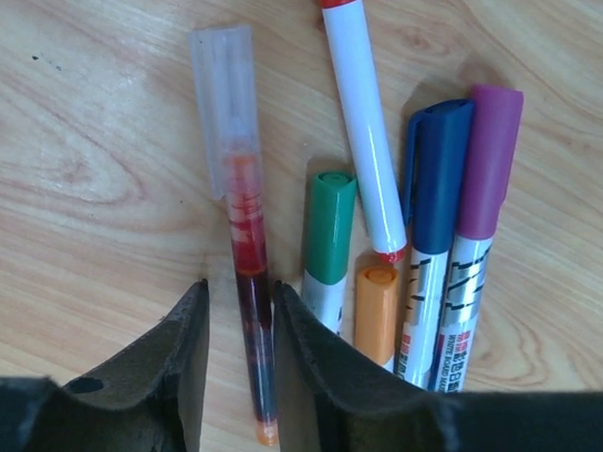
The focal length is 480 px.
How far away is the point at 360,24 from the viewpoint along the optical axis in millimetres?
110

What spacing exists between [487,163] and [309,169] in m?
0.04

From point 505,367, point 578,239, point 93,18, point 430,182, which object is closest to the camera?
point 93,18

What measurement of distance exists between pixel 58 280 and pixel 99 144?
0.05 m

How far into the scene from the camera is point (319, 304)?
144 mm

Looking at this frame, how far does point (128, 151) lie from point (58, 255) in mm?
41

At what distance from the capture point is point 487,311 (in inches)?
6.50

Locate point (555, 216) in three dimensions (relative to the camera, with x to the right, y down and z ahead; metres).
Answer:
(0.075, -0.003, 0.151)

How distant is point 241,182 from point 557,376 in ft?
0.46

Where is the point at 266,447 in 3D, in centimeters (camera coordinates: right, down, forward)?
(-1.4, 8.7, 18.6)

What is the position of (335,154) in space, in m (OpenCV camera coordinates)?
(0.009, -0.019, 0.133)

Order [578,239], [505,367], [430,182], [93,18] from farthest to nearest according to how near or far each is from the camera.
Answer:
[505,367]
[578,239]
[430,182]
[93,18]

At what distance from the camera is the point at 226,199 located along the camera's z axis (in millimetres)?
127

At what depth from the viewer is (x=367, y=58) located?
0.374 ft

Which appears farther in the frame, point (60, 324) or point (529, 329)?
point (529, 329)

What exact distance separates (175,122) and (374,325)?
85 mm

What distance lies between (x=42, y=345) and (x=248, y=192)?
0.302ft

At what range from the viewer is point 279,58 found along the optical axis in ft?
0.39

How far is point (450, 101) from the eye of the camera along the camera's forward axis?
0.416 feet

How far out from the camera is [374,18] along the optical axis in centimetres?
11.8

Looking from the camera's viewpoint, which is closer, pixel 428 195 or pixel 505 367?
pixel 428 195

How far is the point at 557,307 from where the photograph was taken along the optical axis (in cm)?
16.8

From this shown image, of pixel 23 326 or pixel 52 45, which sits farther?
pixel 23 326
